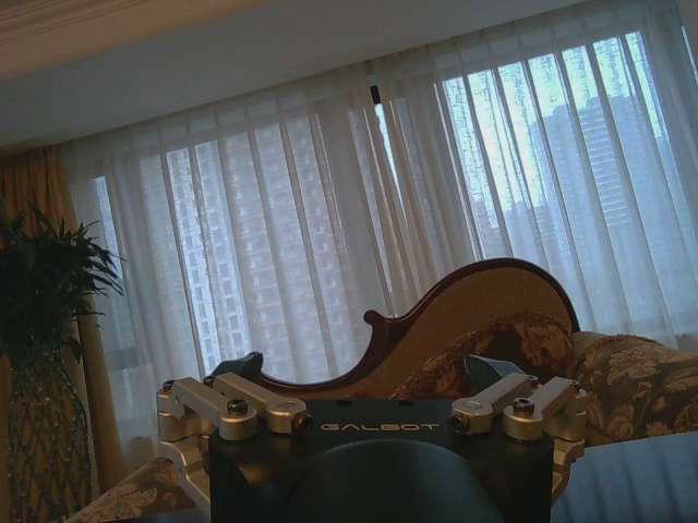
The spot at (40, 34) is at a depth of 1.68 m.
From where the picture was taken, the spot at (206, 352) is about 2.49 m away.
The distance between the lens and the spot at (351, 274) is 2.42 m.
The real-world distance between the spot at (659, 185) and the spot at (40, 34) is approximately 2.94 m.
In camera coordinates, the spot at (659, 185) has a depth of 2.20 m.
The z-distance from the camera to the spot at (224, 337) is 2.48 m.
